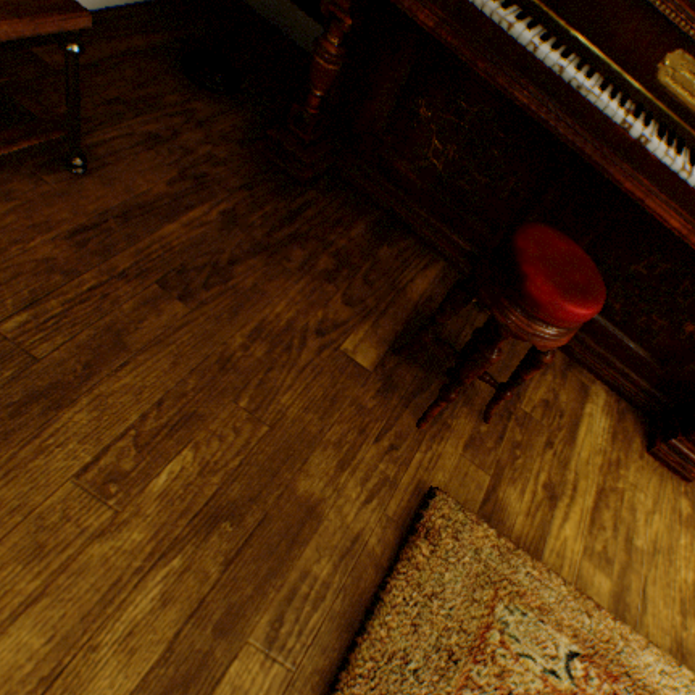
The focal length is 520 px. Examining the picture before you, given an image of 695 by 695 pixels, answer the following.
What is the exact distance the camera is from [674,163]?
166cm

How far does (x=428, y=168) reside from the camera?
2478 millimetres

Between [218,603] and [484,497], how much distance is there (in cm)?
100

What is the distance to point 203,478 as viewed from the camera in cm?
154

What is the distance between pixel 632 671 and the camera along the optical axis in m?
1.58

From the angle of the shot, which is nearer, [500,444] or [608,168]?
[608,168]

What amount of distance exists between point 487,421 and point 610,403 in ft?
2.80

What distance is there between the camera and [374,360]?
2.06 m

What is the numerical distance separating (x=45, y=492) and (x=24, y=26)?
1.20 meters

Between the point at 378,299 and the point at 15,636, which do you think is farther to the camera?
the point at 378,299

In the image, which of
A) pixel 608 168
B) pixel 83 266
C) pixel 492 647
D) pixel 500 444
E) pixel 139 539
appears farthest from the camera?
pixel 500 444

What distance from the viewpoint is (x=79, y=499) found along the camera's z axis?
1393mm

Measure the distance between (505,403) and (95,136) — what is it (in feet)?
6.38

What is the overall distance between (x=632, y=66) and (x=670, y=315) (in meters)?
1.06

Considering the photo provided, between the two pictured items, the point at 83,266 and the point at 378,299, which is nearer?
the point at 83,266

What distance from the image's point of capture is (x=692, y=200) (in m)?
1.67

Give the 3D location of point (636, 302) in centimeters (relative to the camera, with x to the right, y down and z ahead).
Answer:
(135, -20, 230)

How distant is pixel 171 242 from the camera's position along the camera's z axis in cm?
203

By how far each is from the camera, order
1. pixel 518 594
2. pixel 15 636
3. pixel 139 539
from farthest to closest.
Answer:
pixel 518 594 > pixel 139 539 > pixel 15 636

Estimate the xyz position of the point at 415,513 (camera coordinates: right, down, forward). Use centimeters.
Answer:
(24, 58, 171)

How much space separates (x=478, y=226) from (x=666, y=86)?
92 centimetres

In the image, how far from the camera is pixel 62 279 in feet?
5.82

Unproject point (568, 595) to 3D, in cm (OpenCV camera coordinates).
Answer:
(79, 89, 168)
